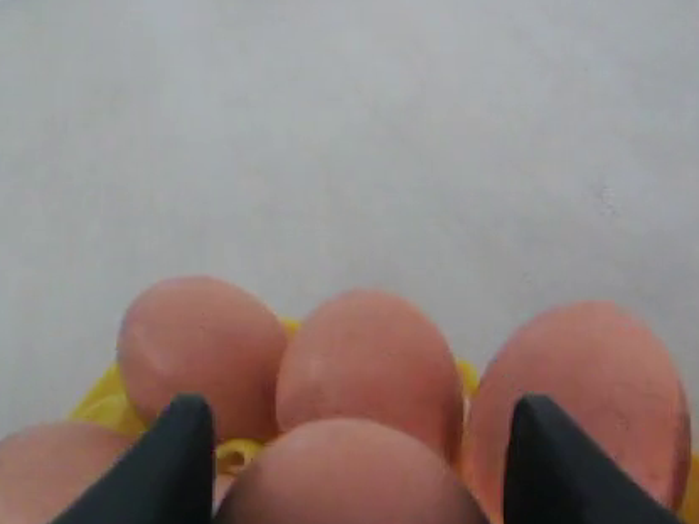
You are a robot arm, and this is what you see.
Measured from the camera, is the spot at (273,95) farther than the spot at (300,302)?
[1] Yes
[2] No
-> 1
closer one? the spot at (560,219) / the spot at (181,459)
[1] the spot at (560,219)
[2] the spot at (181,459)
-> 2
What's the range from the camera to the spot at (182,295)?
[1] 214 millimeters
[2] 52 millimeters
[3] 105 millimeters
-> 1
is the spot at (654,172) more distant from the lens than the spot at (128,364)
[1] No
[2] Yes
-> 2
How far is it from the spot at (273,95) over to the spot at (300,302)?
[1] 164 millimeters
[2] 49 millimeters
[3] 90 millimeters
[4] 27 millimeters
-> 1
